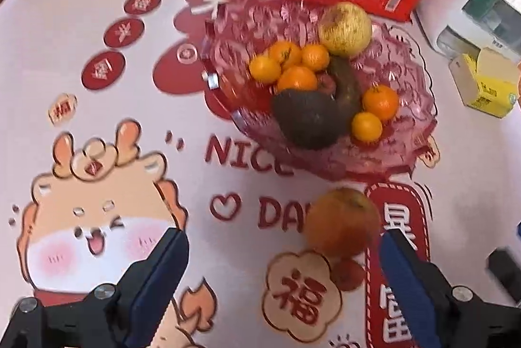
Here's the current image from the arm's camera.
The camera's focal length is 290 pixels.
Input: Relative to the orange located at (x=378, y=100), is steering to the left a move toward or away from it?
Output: Away from.
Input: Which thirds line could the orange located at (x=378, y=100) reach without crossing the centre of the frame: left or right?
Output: Right.
